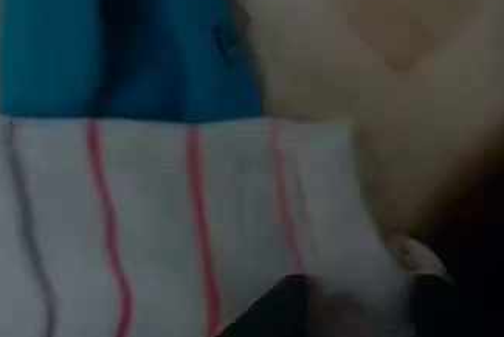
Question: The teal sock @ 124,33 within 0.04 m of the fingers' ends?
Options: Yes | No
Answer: No

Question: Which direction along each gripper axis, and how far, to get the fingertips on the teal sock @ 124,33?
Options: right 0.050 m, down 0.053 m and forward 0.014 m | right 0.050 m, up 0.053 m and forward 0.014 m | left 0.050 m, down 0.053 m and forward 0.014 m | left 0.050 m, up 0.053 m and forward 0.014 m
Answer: left 0.050 m, up 0.053 m and forward 0.014 m

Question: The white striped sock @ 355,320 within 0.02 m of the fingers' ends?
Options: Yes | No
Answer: Yes

